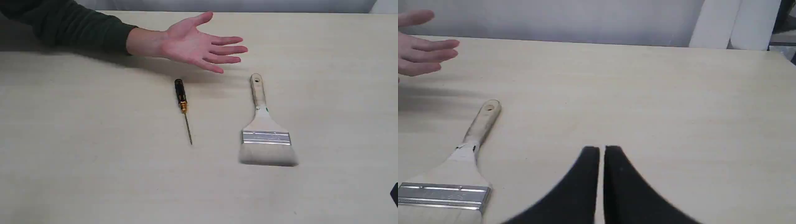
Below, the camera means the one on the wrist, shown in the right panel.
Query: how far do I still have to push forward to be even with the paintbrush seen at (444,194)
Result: 13.7 cm
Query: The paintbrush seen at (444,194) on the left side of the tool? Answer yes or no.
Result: yes
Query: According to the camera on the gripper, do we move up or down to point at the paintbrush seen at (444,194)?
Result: down
